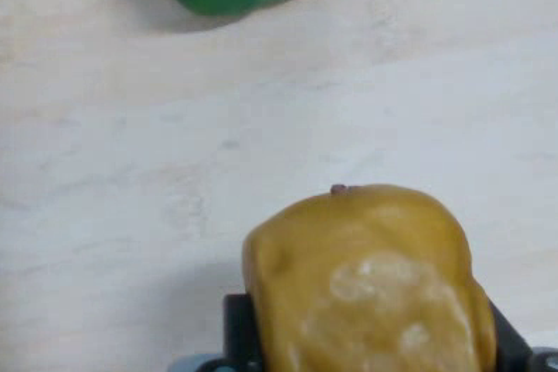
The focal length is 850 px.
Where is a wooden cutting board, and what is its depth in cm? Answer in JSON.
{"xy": [117, 183], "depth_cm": 27.9}
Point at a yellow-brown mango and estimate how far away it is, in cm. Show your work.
Pixel: (372, 312)
Endpoints: (259, 332), (493, 323)
Span in the image = √((493 − 259)² + (332 − 323)²) = 234 px
True span ≈ 4.5 cm
Depth = focal length × true span ÷ span in the image = 850 × 4.5 ÷ 234 = 16.3 cm
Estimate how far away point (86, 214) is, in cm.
27.7
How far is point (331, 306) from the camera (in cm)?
16.2
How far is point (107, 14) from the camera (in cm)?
29.3
